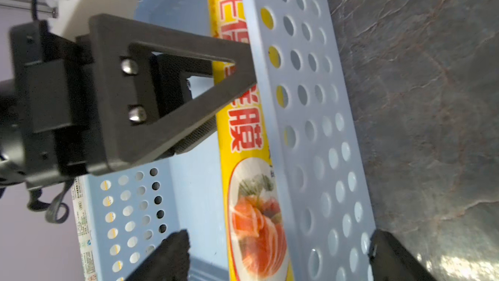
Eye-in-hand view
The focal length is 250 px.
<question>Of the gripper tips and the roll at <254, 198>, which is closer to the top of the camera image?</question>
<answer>The roll at <254, 198>.</answer>
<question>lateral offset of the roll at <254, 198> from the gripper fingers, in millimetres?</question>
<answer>10 mm left.</answer>
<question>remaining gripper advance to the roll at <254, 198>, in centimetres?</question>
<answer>2.1 cm.</answer>
